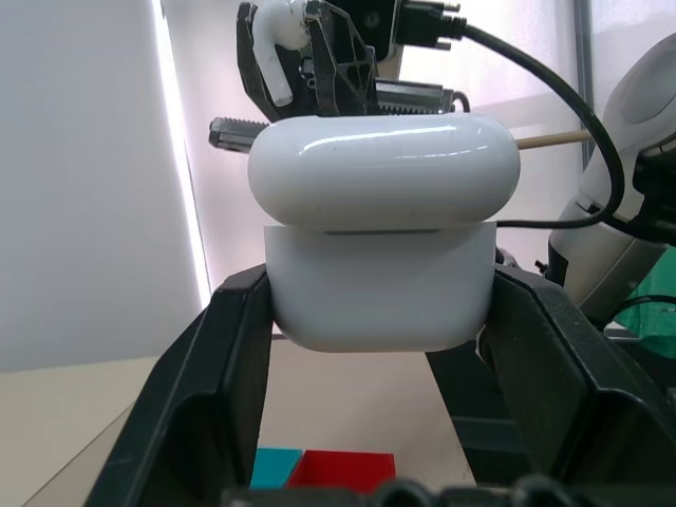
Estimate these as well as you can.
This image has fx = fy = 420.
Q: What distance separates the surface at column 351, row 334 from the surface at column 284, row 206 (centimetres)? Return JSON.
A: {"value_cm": 3.2}
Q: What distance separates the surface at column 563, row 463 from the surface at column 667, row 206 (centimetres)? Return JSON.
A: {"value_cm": 24.9}
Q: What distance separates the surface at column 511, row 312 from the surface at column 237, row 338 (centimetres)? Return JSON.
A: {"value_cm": 5.3}
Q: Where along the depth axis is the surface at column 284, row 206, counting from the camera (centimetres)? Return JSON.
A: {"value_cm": 7.6}
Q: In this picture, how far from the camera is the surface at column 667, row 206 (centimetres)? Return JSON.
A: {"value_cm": 24.5}
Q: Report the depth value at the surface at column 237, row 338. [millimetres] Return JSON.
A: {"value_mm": 68}
